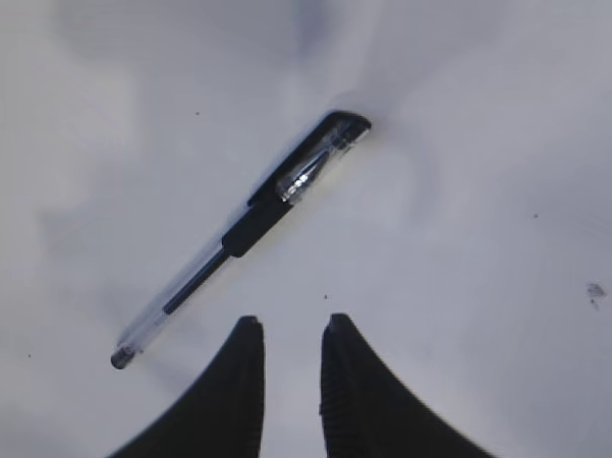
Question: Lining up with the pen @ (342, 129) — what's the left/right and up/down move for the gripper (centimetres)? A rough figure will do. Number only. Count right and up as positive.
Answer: 2, 4

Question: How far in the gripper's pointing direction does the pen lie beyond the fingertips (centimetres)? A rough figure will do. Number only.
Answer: 5

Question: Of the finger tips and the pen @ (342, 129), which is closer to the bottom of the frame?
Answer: the finger tips

